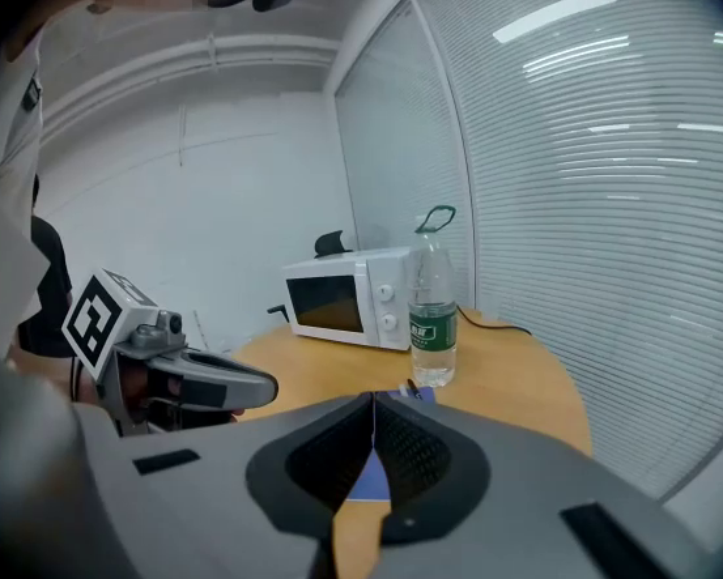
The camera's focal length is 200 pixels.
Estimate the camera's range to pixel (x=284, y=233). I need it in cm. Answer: 158.3 centimeters
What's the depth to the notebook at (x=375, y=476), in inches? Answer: 8.3 inches
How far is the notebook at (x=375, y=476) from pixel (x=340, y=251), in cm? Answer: 132.7 centimeters
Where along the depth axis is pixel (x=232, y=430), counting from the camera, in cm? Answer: 5.3 centimeters
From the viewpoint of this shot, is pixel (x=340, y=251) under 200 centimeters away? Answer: yes
